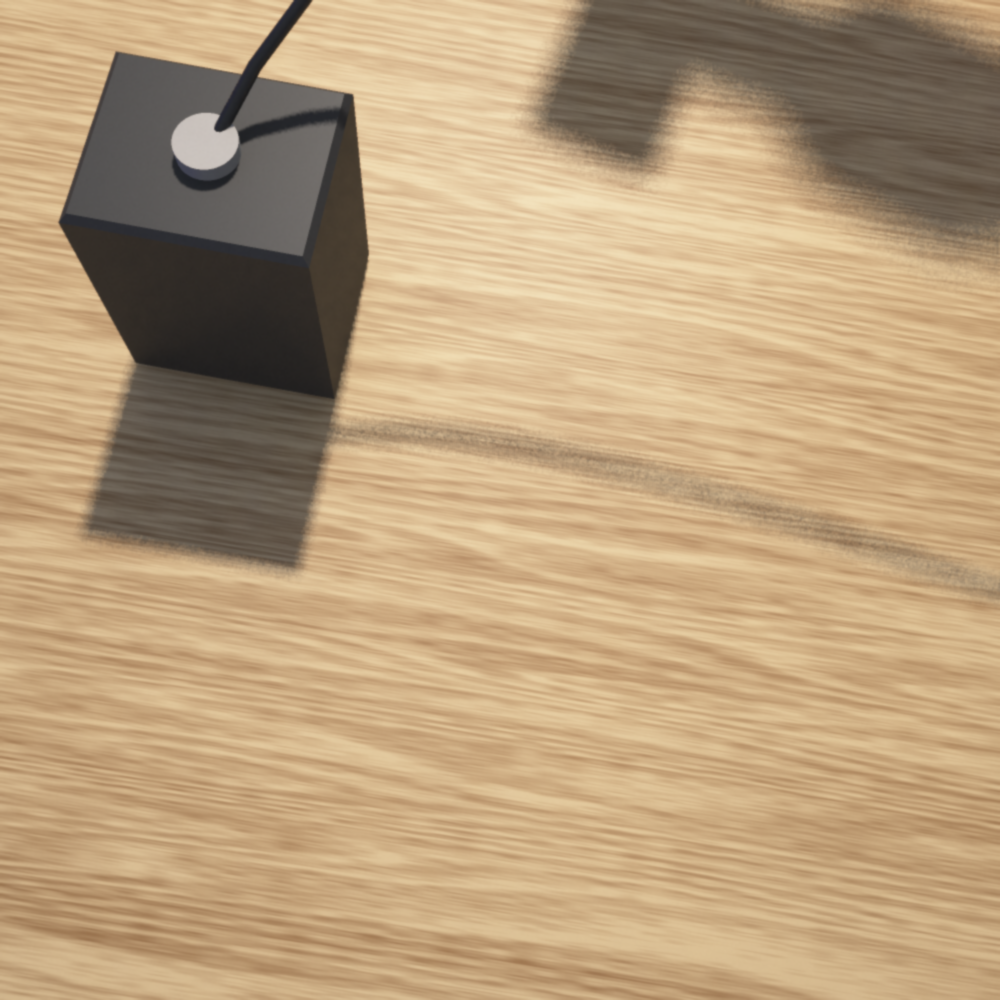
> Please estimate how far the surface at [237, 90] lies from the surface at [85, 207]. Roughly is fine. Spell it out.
Five centimetres
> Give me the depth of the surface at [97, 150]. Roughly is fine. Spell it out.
Thirty-two centimetres
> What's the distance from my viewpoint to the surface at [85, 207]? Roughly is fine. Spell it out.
Thirty-one centimetres
